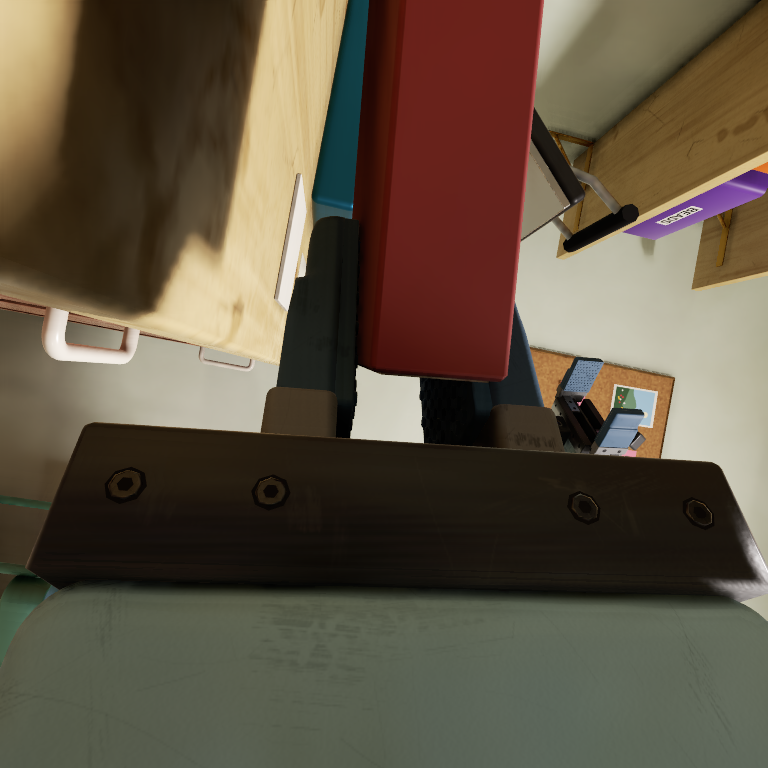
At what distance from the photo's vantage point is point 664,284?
4.334ft

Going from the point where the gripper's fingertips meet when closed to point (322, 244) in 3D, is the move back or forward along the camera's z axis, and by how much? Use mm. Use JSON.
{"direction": "back", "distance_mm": 25}

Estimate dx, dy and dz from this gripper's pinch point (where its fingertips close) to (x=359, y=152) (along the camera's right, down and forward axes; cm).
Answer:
(-1.0, -4.6, 2.2)

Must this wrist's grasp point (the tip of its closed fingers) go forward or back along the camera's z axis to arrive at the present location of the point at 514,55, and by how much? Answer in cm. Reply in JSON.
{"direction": "back", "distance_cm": 6.3}

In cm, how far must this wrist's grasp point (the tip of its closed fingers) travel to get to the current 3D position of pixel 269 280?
21.2

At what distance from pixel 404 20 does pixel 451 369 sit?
0.046 m

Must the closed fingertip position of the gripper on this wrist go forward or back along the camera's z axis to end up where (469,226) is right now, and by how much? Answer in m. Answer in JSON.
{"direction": "back", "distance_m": 0.062}

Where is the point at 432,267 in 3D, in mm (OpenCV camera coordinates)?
(7, -16, 66)

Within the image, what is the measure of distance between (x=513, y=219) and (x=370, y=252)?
2.4 centimetres

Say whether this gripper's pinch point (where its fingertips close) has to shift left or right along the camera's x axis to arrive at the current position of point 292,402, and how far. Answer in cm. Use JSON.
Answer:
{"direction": "left", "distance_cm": 1.7}

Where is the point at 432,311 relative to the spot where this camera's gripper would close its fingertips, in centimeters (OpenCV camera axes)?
(0.5, 1.7, -6.2)

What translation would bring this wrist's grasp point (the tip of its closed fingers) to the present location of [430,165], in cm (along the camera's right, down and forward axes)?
(0.4, -0.3, -6.3)

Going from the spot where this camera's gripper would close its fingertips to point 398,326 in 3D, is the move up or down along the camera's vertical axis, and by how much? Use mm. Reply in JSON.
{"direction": "down", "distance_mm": 19}

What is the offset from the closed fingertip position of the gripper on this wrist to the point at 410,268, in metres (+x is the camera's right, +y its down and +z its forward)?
(0.002, 0.011, -0.063)

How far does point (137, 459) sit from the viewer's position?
6.3 centimetres

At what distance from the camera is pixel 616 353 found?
4.283ft

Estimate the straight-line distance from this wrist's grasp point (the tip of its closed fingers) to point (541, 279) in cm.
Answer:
124.3

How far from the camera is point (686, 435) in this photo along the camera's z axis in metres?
1.336

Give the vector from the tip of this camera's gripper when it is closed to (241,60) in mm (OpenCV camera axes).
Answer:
(-49, -81, 32)

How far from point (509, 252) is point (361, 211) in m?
0.057
